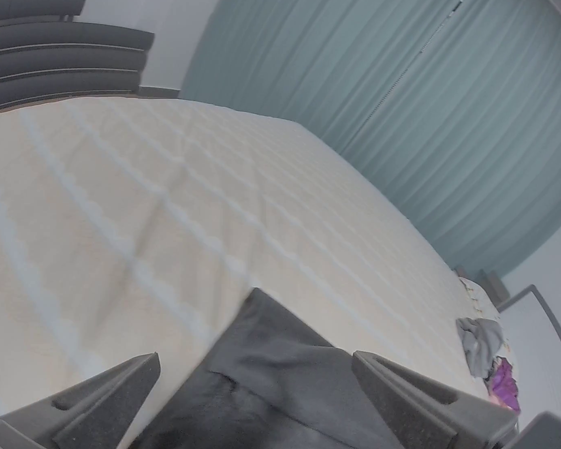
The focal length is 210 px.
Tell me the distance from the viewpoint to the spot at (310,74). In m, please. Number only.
1.391
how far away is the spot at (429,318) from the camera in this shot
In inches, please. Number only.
16.5
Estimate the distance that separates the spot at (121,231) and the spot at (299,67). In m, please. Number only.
1.731
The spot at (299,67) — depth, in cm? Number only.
139.5
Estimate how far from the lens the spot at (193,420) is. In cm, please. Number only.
8.5
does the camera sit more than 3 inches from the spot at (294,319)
yes
